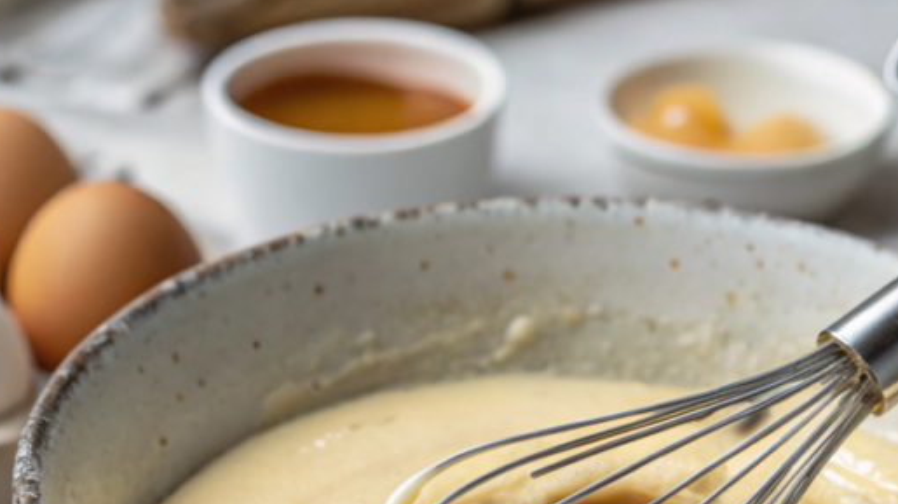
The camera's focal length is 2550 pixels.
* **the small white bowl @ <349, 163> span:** 3 inches
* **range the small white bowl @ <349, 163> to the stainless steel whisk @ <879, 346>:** 10 inches
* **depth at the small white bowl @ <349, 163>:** 28 inches
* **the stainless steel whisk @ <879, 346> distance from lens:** 19 inches
